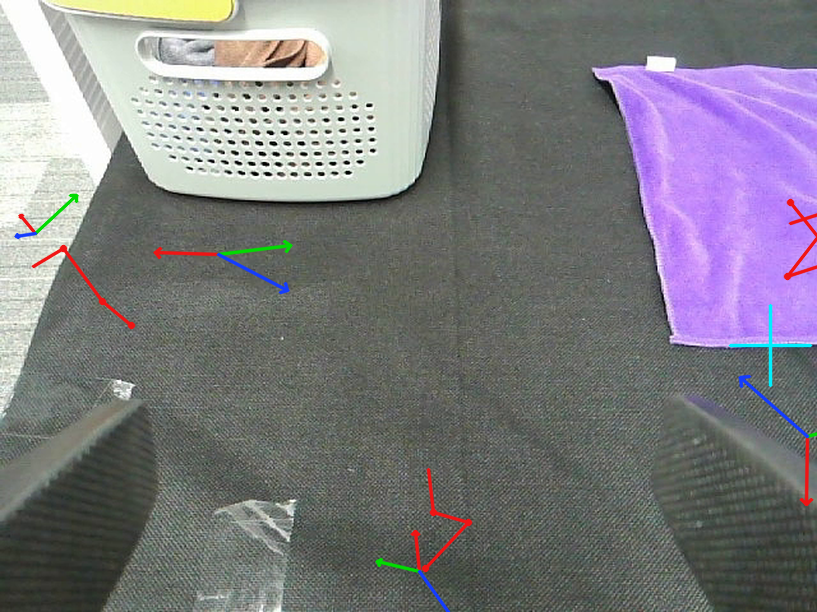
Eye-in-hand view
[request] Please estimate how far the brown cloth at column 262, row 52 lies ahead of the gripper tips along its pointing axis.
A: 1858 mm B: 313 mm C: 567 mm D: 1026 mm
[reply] B
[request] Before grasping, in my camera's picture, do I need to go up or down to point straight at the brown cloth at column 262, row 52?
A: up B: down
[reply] A
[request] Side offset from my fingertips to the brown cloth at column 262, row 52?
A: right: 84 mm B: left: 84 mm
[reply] B
